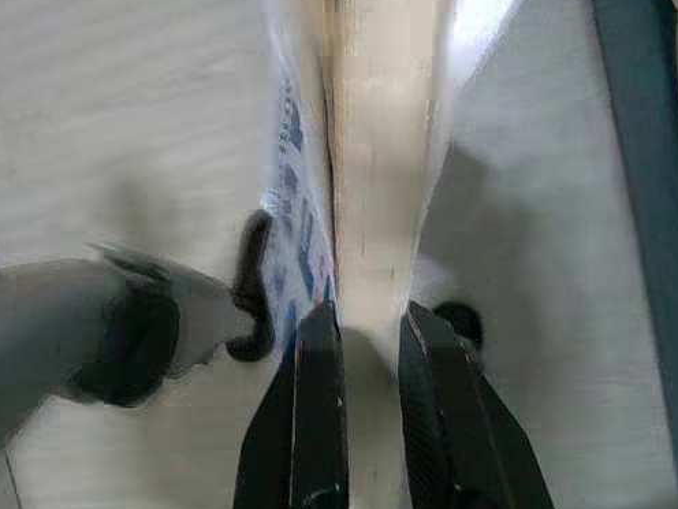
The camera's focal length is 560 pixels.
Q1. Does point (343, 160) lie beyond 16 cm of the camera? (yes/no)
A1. no

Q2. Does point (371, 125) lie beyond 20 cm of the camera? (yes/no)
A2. no

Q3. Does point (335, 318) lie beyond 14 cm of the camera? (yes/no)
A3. no

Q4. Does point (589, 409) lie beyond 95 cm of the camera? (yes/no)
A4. no

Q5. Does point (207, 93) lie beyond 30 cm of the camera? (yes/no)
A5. yes

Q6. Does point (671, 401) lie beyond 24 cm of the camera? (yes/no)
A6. yes

